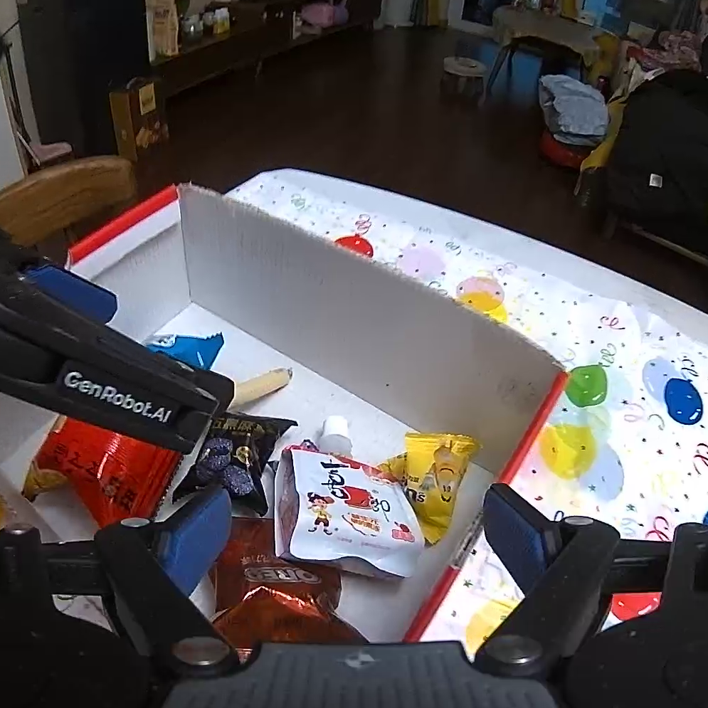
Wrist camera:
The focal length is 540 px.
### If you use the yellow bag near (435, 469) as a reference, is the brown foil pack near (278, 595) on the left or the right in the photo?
left

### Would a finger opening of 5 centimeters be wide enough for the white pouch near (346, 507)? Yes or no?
no

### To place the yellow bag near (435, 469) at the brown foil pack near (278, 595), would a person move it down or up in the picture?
down

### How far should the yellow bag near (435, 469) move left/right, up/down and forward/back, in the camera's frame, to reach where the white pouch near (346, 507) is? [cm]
left 4.9 centimeters, down 1.3 centimeters, back 3.3 centimeters

